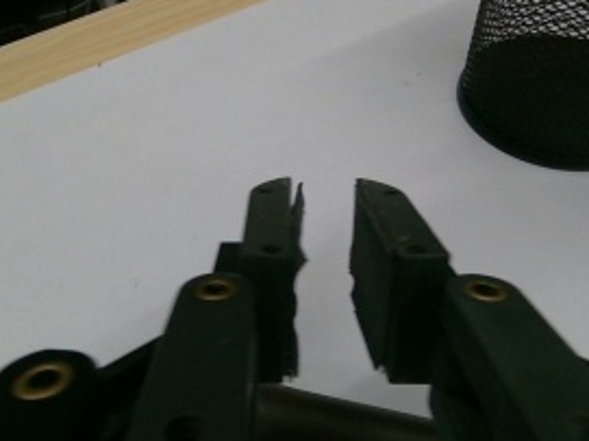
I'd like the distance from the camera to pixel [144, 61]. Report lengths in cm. 25.1 centimetres
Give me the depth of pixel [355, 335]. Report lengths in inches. 6.0 inches
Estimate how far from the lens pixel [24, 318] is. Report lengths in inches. 6.5 inches
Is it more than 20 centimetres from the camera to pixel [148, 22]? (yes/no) yes
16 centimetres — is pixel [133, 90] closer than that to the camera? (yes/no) no
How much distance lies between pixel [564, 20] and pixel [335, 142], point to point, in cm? 9.2 centimetres
